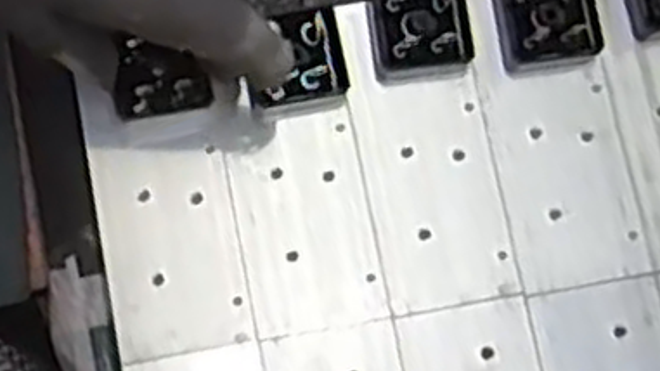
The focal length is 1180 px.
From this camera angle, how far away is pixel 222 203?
1.433 feet

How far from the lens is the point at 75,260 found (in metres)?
0.46

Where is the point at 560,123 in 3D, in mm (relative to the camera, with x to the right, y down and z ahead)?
(88, -24, 455)

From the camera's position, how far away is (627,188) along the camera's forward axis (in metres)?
0.45

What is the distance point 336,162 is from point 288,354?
0.241 feet

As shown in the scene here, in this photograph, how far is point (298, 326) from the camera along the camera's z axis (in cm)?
43.0

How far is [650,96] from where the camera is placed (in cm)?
46.1

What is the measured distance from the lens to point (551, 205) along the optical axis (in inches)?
17.67

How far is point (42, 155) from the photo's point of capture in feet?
1.52

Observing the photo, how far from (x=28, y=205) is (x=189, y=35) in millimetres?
135

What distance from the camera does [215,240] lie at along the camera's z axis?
0.43 m

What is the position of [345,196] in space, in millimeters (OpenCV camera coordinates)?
(6, 4, 441)

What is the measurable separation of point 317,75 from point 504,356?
0.405 ft

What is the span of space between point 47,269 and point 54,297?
1.1 centimetres

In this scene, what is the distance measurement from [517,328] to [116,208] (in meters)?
0.15

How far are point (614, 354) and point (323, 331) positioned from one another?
0.11 m

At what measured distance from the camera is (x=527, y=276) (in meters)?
0.44

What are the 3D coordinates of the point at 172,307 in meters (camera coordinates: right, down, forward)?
(-0.057, 0.044, 0.426)
